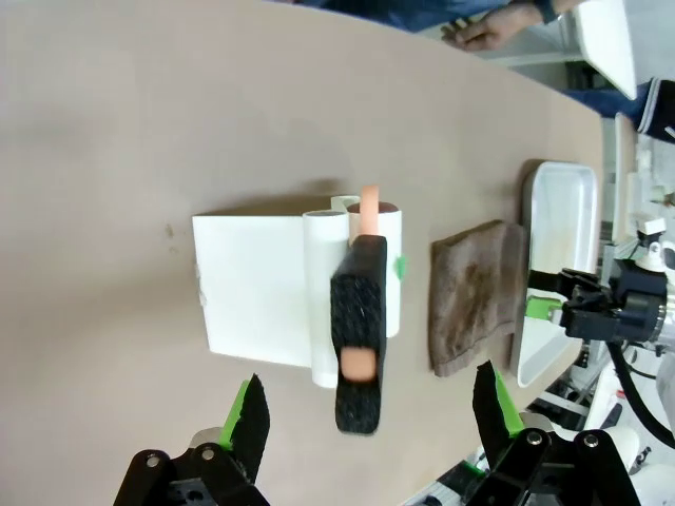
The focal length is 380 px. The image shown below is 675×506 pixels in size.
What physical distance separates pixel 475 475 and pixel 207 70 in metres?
0.891

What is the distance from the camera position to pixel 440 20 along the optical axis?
49.0 cm

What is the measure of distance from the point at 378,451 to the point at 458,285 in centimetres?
21.8

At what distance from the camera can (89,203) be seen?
20.7cm

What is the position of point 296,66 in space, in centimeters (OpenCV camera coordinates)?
(-3.2, -14.9, 27.1)

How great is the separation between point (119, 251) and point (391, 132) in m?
0.250

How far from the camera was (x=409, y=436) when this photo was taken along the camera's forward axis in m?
0.445

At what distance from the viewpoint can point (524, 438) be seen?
0.280 feet

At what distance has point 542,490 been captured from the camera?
0.253 feet

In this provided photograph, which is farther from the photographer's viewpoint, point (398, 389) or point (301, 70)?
point (398, 389)

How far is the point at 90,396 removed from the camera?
8.80 inches

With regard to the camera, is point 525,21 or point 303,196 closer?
point 303,196

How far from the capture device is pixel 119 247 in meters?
0.224

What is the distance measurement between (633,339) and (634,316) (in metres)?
0.032

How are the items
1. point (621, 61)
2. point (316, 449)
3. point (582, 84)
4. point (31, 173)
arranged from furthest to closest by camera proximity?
point (582, 84) → point (621, 61) → point (316, 449) → point (31, 173)

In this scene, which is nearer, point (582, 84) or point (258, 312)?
point (258, 312)

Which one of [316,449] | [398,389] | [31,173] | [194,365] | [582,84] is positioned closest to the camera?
[31,173]

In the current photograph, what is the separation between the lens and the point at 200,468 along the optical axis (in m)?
0.079

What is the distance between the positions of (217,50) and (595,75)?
3.195 meters

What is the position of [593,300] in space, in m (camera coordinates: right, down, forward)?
(0.284, 0.046, 0.358)

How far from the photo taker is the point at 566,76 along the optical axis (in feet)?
7.828

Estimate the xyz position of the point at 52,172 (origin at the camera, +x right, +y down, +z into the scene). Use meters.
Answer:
(-0.178, -0.054, 0.188)

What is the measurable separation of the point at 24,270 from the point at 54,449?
14.0cm
